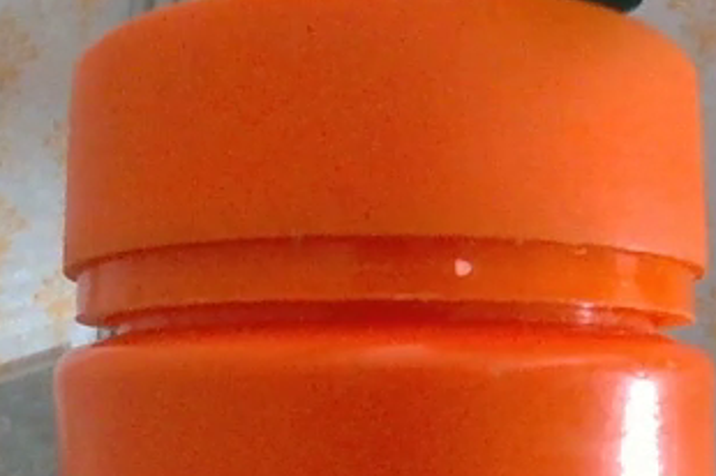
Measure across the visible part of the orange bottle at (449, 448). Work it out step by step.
Actual span ≈ 4.5 cm
Opposite edges: (63, 448), (712, 448)
Apparent span = 712 - 63 = 649 px
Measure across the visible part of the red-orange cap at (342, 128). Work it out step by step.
Actual span ≈ 4.4 cm
Opposite edges: (70, 128), (698, 128)
Apparent span = 698 - 70 = 628 px
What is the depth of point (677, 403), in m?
0.059
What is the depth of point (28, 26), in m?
0.630
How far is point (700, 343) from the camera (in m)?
0.624
